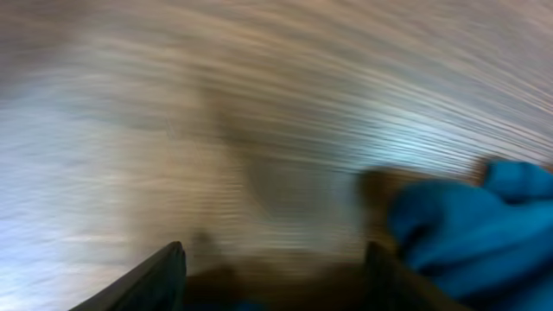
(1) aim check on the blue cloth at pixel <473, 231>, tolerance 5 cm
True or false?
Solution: False.
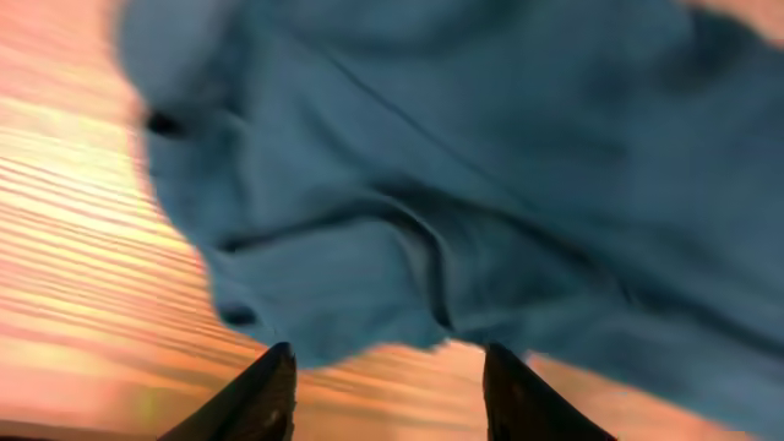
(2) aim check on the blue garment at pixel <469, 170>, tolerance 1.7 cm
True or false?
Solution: False.
